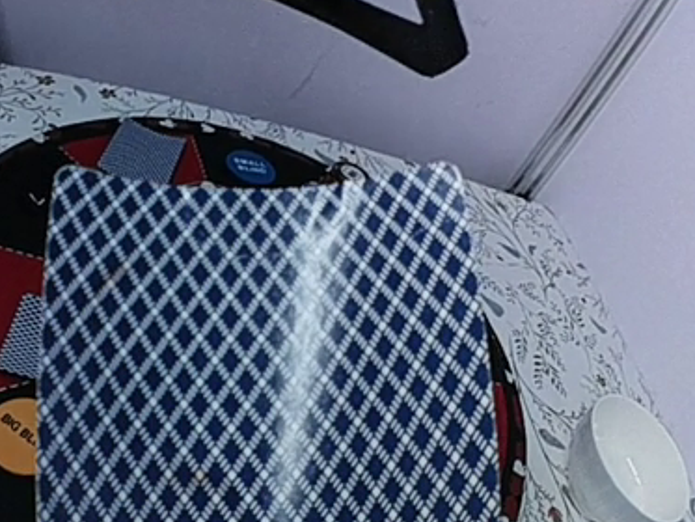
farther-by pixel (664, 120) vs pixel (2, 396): 38 cm
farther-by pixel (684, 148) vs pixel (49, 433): 60 cm
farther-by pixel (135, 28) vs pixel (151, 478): 56 cm
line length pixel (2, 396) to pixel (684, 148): 71 cm
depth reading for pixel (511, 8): 70 cm
